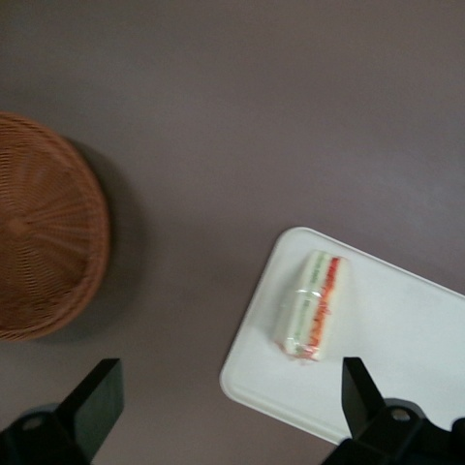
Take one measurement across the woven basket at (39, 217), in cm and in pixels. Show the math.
Actual size: about 27.1 cm
Edge pixels: (38, 124), (38, 335)
Size in the image = 335 - 124 = 211 px
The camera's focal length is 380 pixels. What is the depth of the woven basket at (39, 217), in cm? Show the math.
Depth = focal length * actual size / size in the image = 380 * 27.1 / 211 = 48.8 cm
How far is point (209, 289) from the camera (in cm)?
52.5
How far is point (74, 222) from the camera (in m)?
0.509
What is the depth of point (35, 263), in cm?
52.0
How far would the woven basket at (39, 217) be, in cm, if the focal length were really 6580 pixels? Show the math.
Depth = focal length * actual size / size in the image = 6580 * 27.1 / 211 = 845.1 cm
